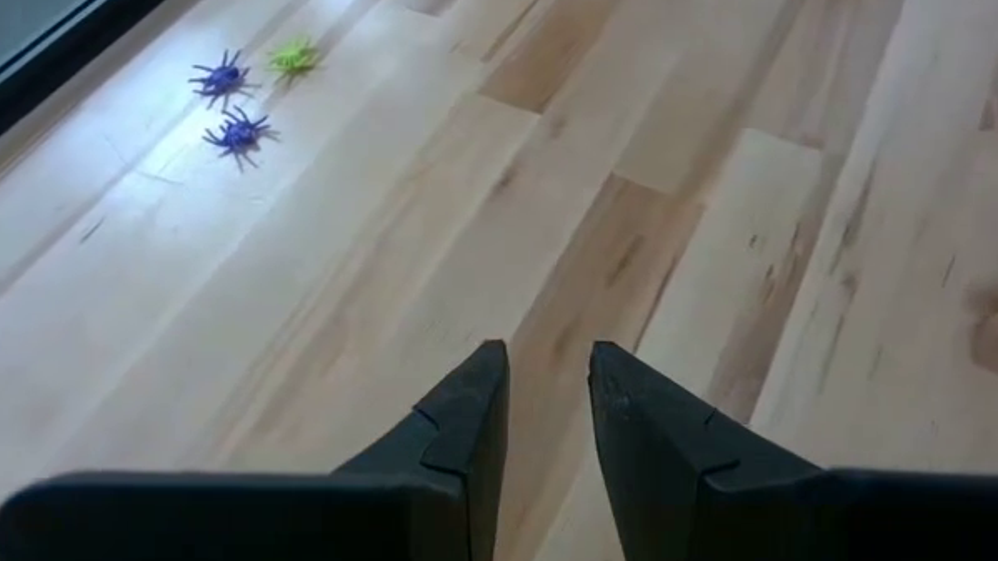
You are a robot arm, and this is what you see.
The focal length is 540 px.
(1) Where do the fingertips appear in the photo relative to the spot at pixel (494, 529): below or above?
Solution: above
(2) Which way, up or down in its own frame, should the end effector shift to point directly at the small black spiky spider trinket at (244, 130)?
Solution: up
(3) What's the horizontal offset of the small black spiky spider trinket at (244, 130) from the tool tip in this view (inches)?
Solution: left by 5.8 inches
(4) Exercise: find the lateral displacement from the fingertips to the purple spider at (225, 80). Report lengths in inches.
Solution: left by 6.6 inches
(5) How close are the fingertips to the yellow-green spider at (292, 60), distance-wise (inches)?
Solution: 10.8 inches
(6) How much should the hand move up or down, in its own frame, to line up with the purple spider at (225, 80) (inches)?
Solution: up by 2.2 inches
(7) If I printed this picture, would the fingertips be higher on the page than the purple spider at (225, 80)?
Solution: no
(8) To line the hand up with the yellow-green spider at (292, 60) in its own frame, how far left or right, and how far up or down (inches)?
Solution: left by 5.2 inches, up by 2.6 inches
